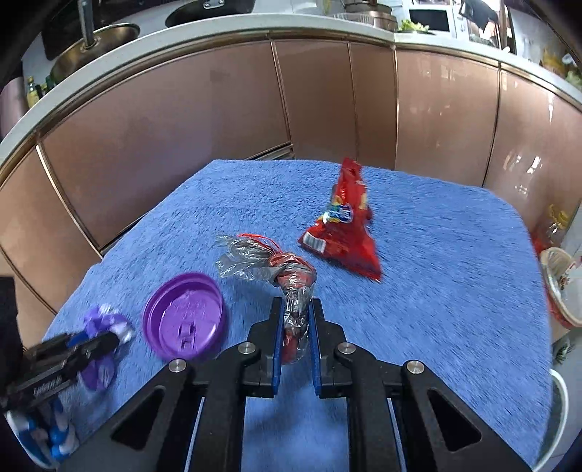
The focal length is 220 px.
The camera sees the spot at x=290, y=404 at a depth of 0.122 meters.
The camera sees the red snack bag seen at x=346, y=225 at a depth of 0.172 meters.
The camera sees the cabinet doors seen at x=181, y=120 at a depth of 0.372 meters.
